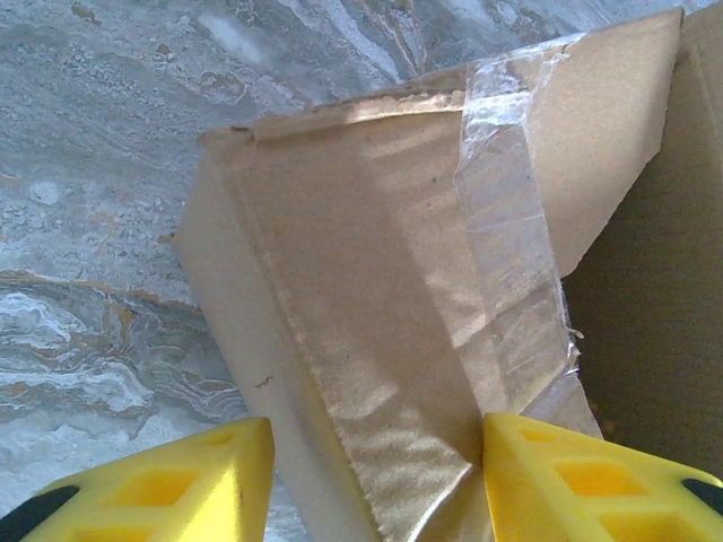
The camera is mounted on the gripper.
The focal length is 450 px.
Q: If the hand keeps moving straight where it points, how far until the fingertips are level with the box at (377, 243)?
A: 0.2 in
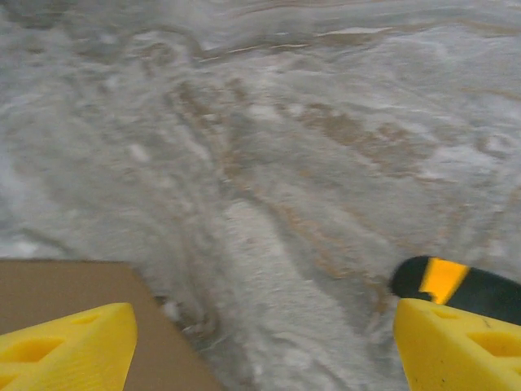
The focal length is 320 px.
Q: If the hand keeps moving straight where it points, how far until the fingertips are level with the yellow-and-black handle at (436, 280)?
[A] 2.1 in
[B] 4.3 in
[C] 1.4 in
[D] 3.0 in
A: B
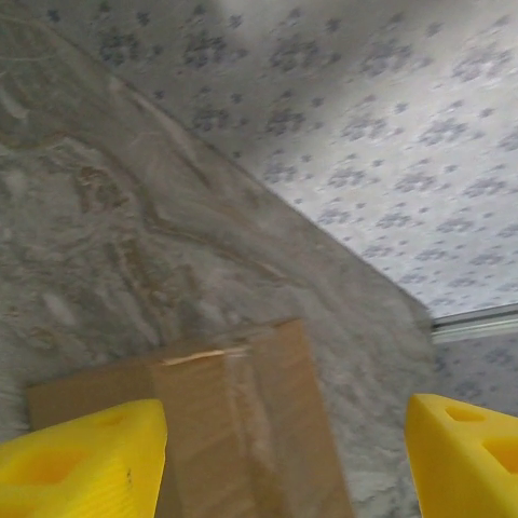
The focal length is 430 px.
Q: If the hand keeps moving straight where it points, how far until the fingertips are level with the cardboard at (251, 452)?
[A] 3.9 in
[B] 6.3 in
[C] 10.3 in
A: A
